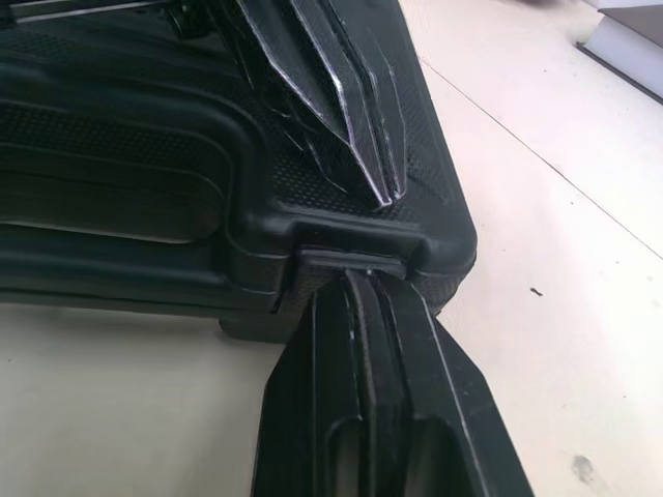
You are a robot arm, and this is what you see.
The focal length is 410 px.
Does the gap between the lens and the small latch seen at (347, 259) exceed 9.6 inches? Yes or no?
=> no
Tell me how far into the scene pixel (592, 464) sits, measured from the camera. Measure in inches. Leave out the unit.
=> 5
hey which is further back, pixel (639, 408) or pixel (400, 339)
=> pixel (639, 408)
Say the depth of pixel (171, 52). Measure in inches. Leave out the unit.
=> 5
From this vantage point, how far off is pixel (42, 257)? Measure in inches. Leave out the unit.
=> 4
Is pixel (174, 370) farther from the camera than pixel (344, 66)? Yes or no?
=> yes
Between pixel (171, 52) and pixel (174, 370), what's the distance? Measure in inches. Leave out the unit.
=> 4
